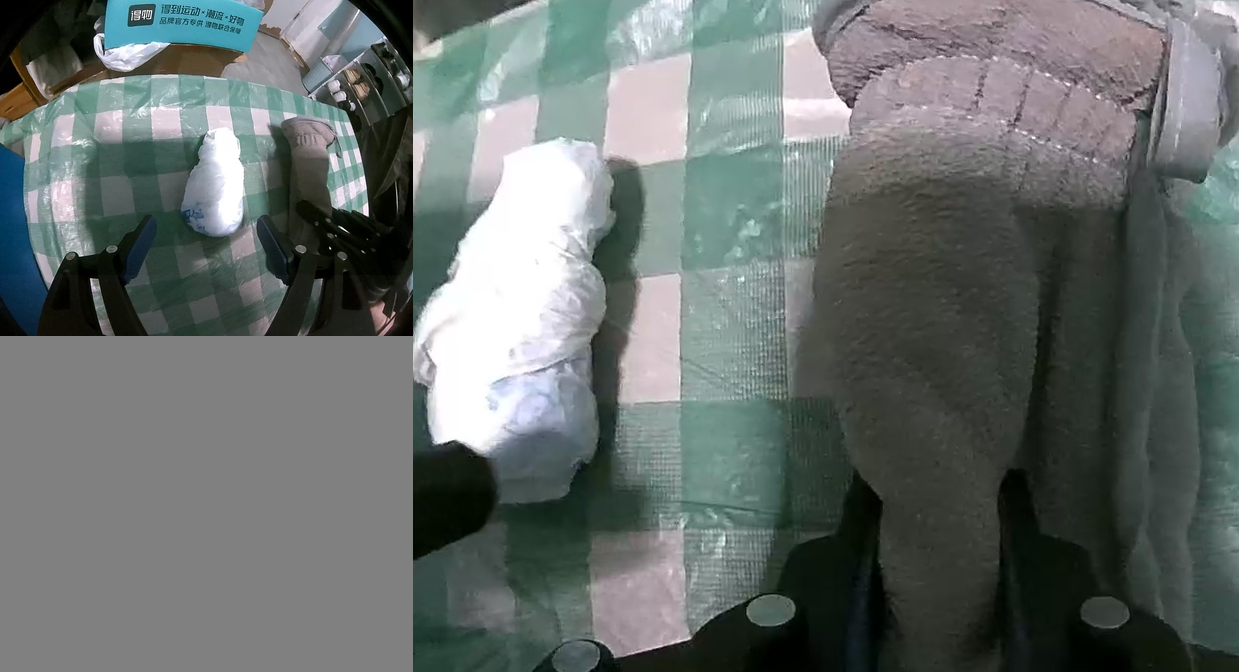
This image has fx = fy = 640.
In camera coordinates, the point at x=1011, y=270 has a depth of 0.096 m.
Between the point at x=761, y=309 and the grey fleece garment at x=967, y=285, the one that comes first in depth is the grey fleece garment at x=967, y=285.
By my estimate, the point at x=1034, y=557 is 0.084 m from the camera.
Measured from the camera, the farther of the point at x=1189, y=568 and the point at x=895, y=592 is the point at x=1189, y=568.
